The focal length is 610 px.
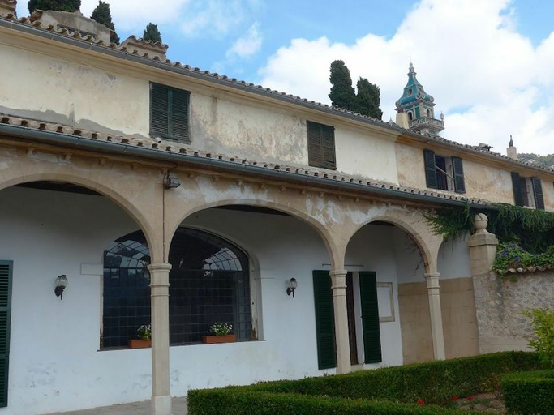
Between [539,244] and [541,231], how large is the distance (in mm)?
433

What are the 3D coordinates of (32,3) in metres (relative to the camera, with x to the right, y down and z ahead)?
(-6.44, -5.36, 16.14)

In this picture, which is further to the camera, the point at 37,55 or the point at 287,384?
the point at 37,55

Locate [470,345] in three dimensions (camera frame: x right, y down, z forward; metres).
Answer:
(4.64, 3.31, 14.51)

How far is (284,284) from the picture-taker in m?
14.0

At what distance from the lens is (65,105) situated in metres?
10.9

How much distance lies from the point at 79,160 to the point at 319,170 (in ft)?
21.2

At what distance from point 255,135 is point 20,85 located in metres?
5.00

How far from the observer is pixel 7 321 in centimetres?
984

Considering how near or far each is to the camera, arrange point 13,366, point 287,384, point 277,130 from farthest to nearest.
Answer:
point 277,130 > point 13,366 > point 287,384

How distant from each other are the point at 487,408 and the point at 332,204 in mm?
4748

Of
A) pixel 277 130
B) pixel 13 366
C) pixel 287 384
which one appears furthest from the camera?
pixel 277 130

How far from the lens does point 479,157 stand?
18.6 metres

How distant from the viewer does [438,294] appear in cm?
1395

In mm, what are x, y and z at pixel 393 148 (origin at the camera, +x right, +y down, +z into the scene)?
(3176, -1599, 16504)

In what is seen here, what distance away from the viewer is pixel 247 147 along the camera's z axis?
43.7ft

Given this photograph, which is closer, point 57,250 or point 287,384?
point 287,384

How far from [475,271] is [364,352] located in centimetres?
343

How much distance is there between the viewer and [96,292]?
11089 mm

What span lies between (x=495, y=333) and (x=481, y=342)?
1.45 ft

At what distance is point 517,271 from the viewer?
13.5m

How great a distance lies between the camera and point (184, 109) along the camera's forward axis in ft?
40.8

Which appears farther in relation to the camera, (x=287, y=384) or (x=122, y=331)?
(x=122, y=331)
